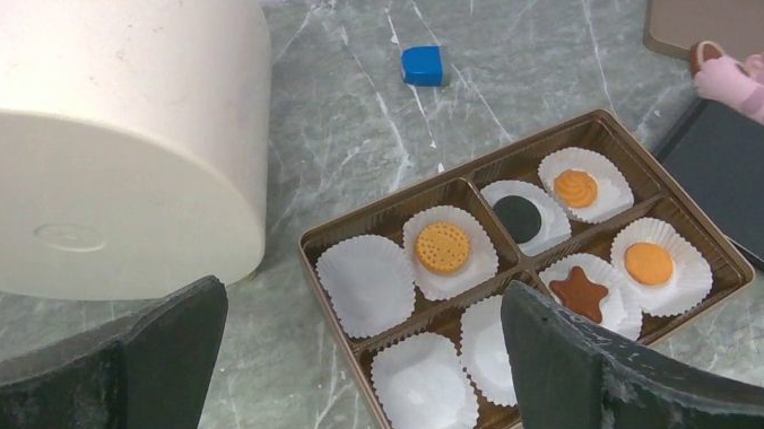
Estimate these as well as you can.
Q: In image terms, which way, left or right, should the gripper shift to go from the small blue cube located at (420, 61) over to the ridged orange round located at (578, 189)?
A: Right
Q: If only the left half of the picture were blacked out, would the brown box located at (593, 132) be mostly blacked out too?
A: No
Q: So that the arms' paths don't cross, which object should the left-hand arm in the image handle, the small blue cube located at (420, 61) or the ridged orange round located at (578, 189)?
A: The small blue cube
